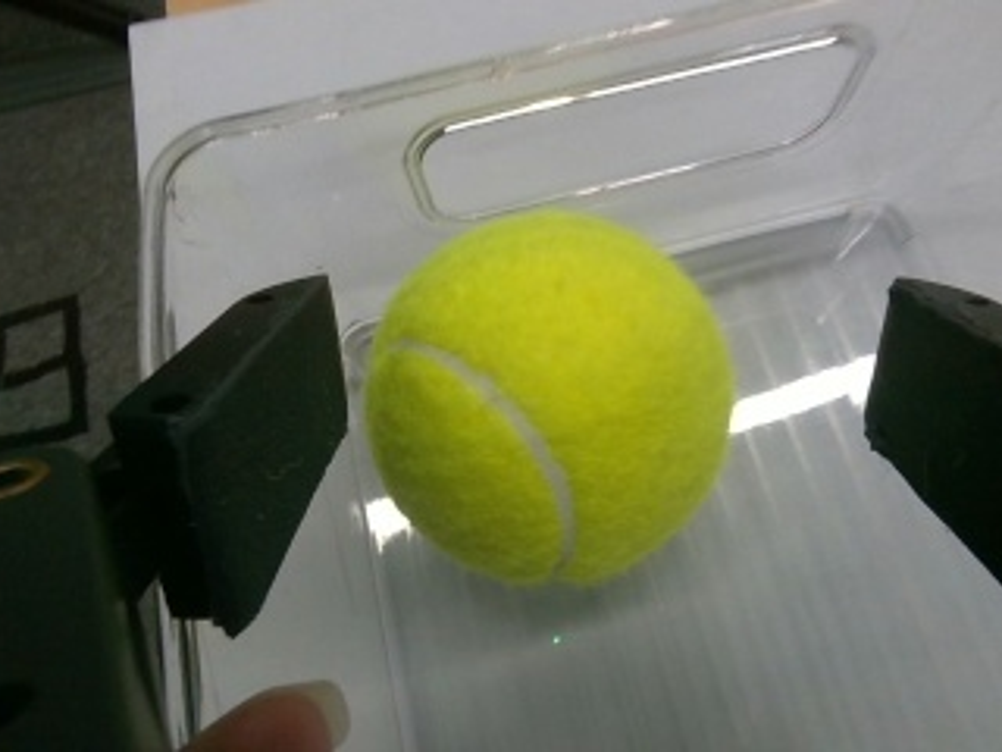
Q: Depth reading at the tennis ball?
[a] 6 in [b] 4 in
A: [b] 4 in
Q: Can the hand, opened 1.1 in, get around the tennis ball?
[a] Yes [b] No
A: [b] No
